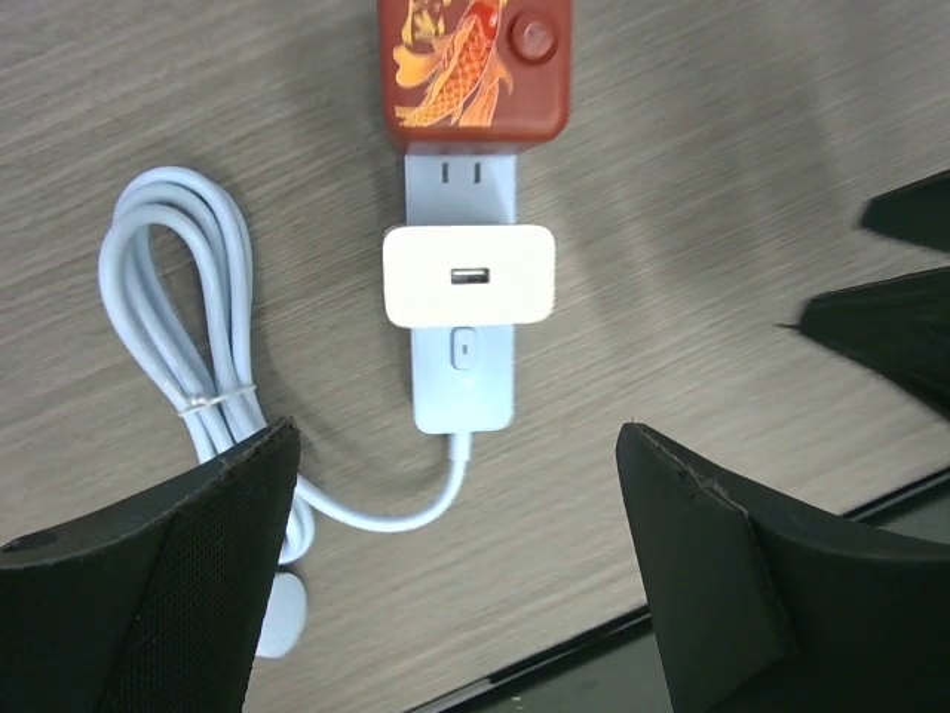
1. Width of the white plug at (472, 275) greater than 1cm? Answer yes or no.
yes
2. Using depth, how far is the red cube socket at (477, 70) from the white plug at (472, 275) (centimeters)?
5.9cm
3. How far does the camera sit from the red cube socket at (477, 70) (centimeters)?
16.7cm
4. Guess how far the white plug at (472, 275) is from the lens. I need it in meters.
0.185m
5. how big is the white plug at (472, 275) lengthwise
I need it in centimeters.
5.4cm
